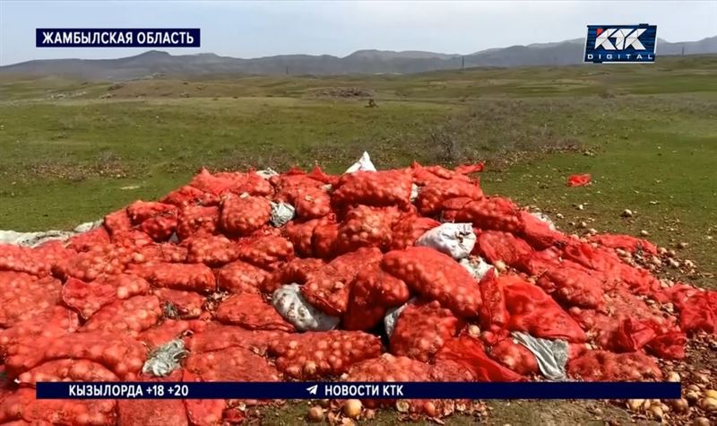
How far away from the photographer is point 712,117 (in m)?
25.2

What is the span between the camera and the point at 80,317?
605 cm

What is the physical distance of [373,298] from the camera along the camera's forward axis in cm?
608

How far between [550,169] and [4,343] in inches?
584

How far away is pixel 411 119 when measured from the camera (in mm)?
30750

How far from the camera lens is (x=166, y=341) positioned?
596 cm

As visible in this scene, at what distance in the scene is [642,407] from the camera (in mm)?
5223

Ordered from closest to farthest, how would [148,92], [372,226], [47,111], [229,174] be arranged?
[372,226] < [229,174] < [47,111] < [148,92]

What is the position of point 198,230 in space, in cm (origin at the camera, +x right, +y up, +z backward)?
(-256, -27, -786)

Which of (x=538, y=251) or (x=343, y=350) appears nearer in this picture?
(x=343, y=350)

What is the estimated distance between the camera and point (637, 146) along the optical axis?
1908 centimetres

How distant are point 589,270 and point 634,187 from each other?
767cm

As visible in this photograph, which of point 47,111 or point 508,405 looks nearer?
point 508,405

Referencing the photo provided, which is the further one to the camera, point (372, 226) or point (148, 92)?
point (148, 92)

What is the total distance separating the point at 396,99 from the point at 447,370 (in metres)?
47.7

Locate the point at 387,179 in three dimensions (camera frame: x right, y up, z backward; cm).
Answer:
(46, 52, -777)

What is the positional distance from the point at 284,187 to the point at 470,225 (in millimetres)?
3478

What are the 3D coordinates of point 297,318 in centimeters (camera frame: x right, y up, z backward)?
(-78, -135, -624)

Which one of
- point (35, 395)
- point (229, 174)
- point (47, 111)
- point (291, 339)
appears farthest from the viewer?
point (47, 111)

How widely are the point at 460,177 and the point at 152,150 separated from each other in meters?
17.1

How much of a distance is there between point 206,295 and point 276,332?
1.41 metres

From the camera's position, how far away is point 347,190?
25.4 ft

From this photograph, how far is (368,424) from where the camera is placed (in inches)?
198
